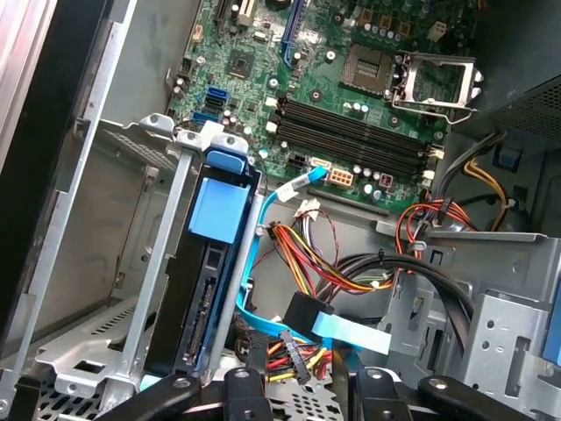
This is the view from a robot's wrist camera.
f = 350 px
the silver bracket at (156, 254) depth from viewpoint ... 16.0 cm
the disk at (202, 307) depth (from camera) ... 16.4 cm
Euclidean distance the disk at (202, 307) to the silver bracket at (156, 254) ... 3.3 cm
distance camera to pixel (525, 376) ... 16.4 cm
